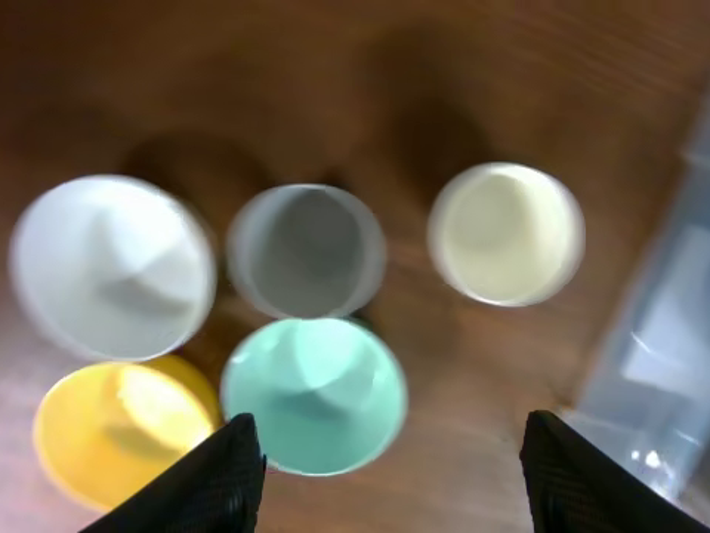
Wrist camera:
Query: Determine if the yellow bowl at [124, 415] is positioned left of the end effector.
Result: yes
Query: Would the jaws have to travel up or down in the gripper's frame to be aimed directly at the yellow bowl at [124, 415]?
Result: down
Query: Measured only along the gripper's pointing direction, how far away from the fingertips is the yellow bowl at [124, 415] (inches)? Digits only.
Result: 8.4
